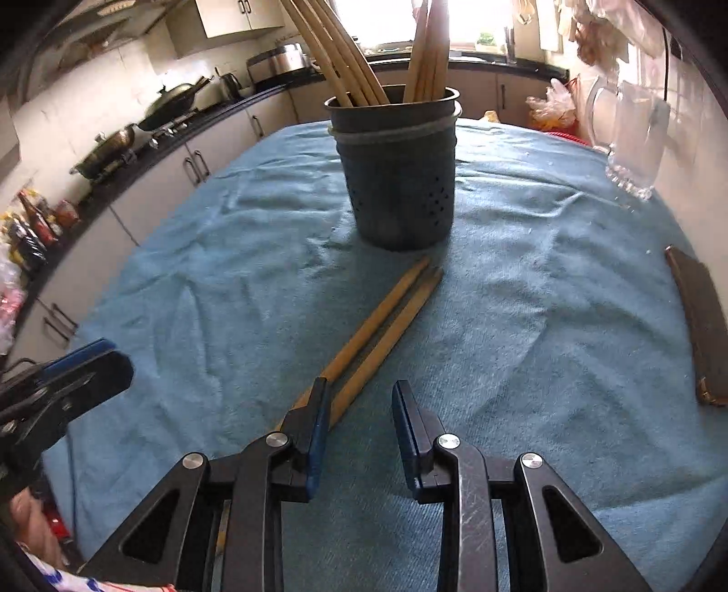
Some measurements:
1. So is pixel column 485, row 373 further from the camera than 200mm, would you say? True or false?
False.
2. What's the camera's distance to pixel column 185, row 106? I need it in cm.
Around 83.5cm.
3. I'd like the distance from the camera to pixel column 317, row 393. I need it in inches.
Around 4.2in.
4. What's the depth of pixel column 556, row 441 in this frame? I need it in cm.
Around 9.8cm.
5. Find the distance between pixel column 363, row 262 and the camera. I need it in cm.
Around 18.8cm.
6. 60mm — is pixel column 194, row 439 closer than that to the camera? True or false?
False.
